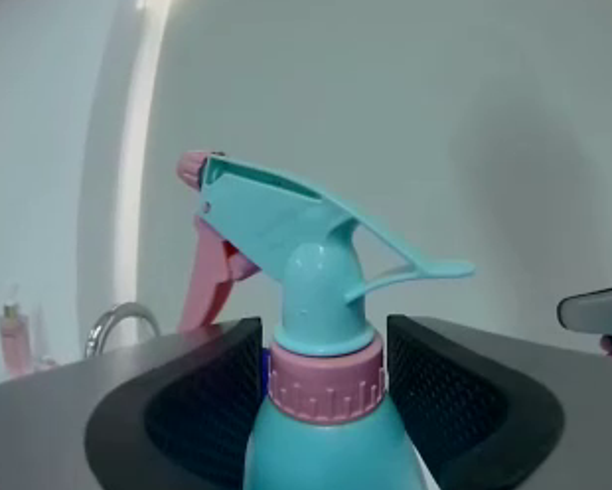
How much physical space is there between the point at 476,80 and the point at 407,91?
17.0cm

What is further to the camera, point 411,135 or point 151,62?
point 151,62

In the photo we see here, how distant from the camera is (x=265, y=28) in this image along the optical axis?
25.43 inches

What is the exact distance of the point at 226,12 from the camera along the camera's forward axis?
67.0cm

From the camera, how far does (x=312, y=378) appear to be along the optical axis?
0.268 feet

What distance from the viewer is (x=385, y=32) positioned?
1.906 feet

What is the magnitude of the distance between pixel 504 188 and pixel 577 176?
0.632 feet

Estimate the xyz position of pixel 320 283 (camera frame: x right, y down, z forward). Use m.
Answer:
(0.004, 0.010, 0.081)

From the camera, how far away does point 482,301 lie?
56.8 centimetres

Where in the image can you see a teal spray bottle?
(322, 455)

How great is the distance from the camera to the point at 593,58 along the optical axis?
46.6cm

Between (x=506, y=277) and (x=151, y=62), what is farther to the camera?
(x=151, y=62)

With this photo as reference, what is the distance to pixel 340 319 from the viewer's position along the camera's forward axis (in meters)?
0.083

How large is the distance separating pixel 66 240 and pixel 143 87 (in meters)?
0.453

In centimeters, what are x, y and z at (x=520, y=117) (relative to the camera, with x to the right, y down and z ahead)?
(48.3, -26.4, 52.8)

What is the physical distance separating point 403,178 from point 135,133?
2.278 ft

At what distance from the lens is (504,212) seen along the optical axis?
550mm
